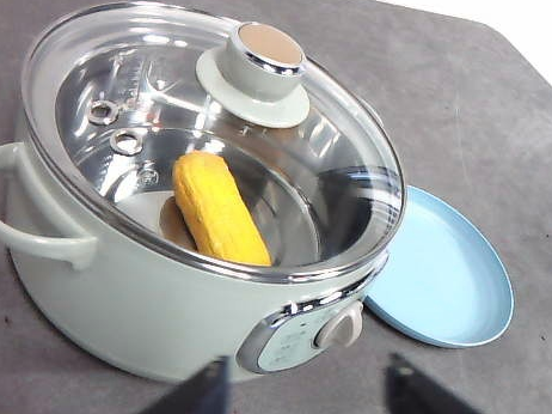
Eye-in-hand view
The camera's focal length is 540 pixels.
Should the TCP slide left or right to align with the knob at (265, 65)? That's left.
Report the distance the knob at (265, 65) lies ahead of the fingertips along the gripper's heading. Roughly 194 mm ahead of the tips.
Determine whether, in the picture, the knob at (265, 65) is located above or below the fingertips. The knob at (265, 65) appears above the fingertips in the picture.
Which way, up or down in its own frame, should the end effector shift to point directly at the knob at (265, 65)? It's up in the gripper's frame.
